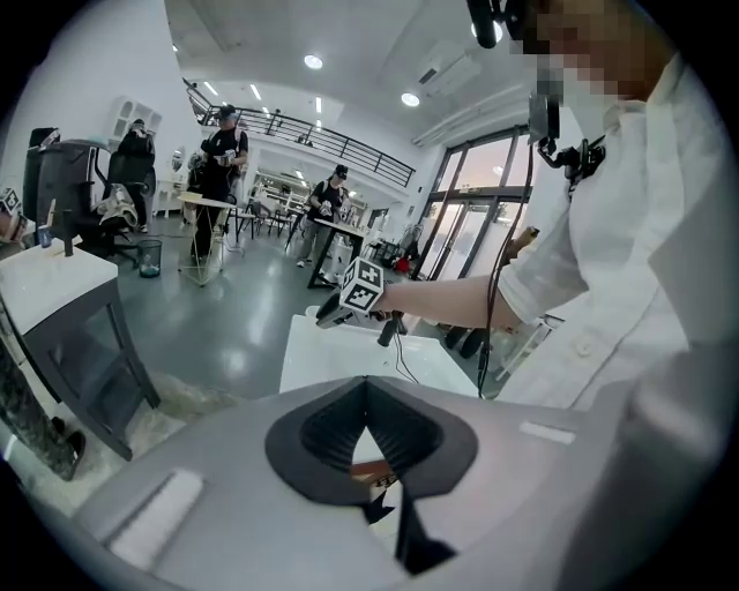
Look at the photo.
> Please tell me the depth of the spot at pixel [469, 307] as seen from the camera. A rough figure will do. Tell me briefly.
Approximately 29 cm.
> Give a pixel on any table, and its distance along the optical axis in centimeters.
[335, 359], 44 cm
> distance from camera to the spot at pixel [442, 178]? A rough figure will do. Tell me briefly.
Somewhere near 445 cm.
